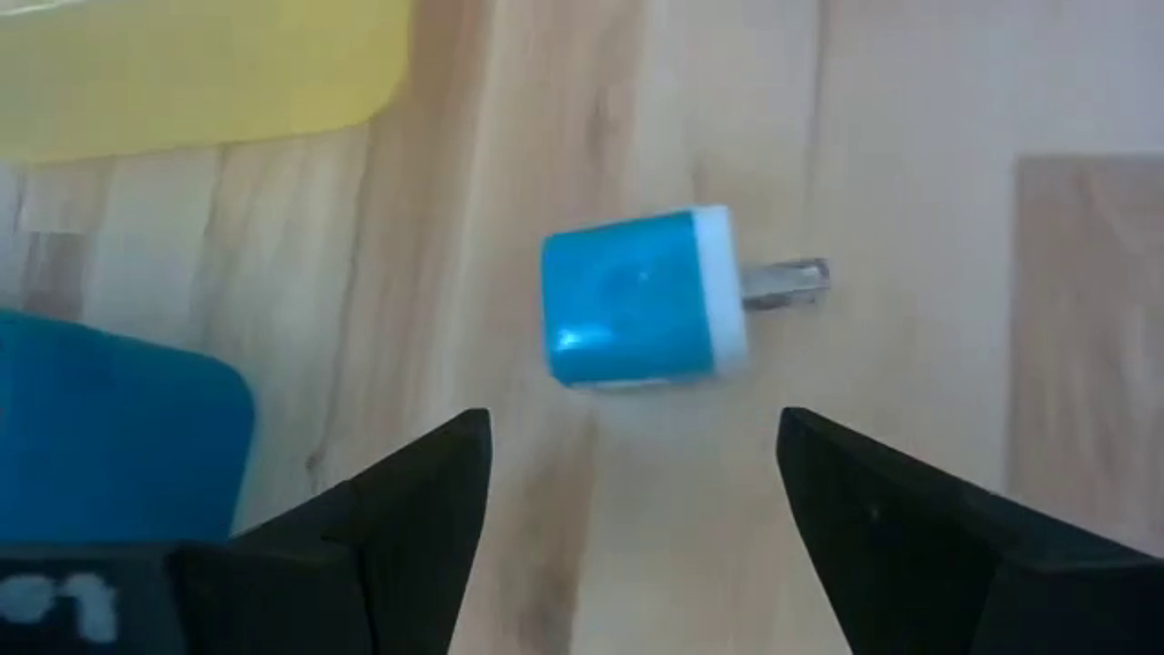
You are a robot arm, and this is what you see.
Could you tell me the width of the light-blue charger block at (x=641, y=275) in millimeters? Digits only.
40

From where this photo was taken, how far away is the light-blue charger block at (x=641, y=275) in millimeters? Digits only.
118

